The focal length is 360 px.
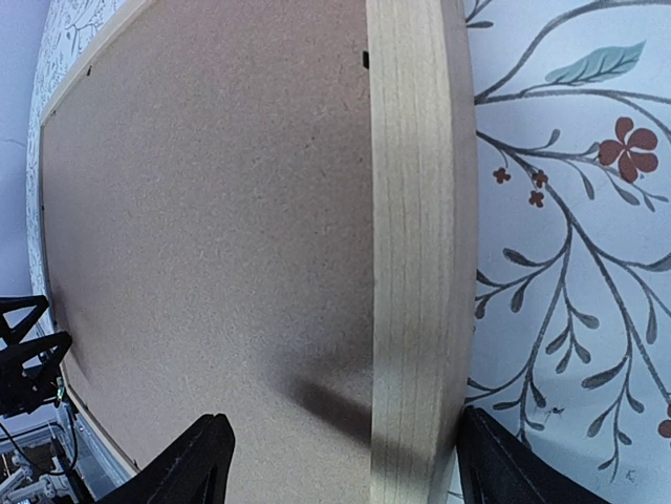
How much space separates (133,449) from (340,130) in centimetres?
28.2

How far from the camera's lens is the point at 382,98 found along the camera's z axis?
76mm

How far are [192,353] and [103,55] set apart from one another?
20.4 centimetres

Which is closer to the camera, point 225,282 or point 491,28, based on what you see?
point 491,28

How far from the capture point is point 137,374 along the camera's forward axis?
0.614ft

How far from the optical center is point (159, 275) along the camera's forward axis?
6.11 inches

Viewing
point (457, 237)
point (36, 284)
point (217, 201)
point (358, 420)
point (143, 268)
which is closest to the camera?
point (457, 237)

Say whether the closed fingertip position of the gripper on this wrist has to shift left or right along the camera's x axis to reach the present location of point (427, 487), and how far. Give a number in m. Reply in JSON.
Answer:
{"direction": "right", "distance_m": 0.024}

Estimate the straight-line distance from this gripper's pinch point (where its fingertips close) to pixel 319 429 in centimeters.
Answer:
2.5

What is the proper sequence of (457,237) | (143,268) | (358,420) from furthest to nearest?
(143,268), (358,420), (457,237)

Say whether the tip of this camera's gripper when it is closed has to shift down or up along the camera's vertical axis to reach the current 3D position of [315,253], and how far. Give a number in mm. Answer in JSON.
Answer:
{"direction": "up", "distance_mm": 51}

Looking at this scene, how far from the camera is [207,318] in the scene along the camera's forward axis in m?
0.14

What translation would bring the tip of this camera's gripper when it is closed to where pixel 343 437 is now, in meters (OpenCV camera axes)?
(0.001, 0.010, 0.016)

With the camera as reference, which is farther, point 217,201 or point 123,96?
point 123,96

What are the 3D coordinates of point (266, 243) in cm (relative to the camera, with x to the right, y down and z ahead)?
(-2.3, -0.2, 11.6)

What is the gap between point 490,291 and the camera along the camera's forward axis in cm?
8.8

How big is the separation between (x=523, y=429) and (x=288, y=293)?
8.4 cm

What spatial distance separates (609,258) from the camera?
0.229 feet

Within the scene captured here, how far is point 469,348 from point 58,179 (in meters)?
0.34

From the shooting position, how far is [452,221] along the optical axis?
7.3 centimetres

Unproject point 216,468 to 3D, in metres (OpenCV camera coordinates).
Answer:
(-0.033, 0.060, 0.082)

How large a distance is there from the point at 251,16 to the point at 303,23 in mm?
27

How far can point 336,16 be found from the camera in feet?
0.31

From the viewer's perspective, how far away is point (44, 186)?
28.9cm

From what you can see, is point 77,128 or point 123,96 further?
point 77,128

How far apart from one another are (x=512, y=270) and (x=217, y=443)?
9.2 cm

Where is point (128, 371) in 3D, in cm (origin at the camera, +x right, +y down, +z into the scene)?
(-13.5, 7.8, 19.5)
